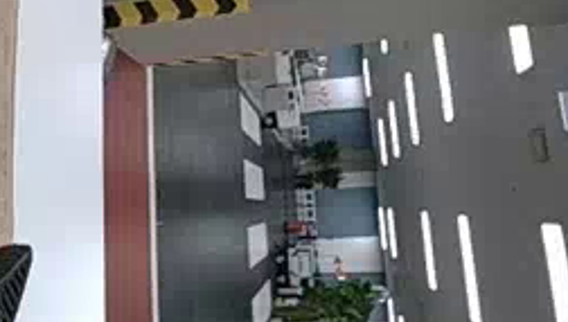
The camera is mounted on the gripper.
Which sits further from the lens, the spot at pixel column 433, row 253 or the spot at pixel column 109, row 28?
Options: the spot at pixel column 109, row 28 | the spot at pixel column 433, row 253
the spot at pixel column 433, row 253
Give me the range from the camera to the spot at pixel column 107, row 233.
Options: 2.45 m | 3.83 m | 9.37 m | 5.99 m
2.45 m
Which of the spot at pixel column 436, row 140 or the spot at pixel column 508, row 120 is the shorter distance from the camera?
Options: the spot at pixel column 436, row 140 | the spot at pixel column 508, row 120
the spot at pixel column 508, row 120
